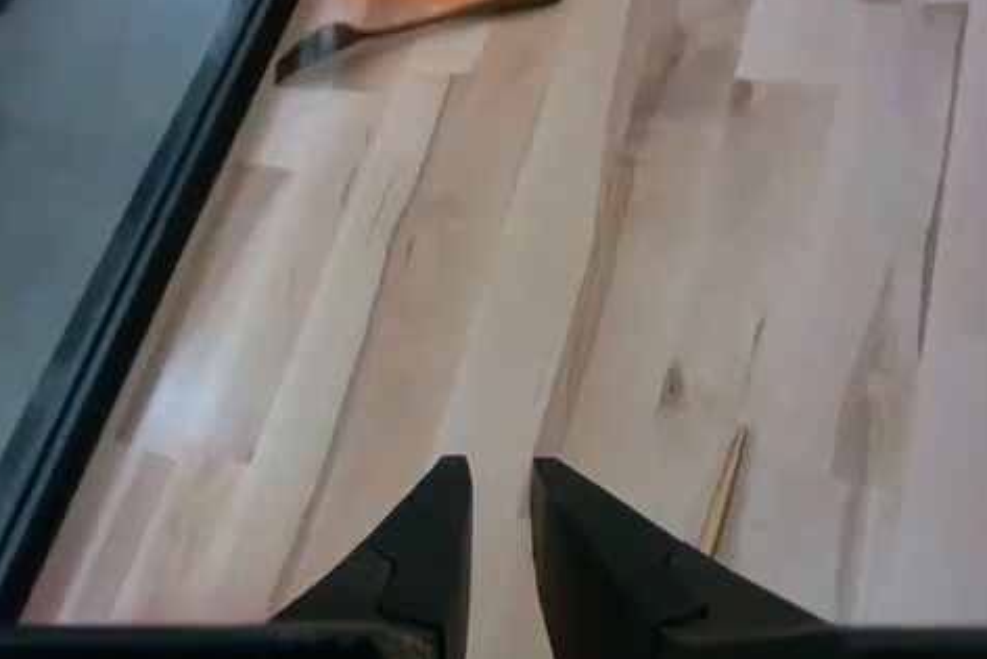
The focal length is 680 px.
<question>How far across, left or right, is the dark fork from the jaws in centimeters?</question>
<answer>left 7.2</answer>
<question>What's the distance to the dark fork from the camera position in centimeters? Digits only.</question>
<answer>40.3</answer>
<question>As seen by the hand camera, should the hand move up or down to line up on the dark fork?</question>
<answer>up</answer>
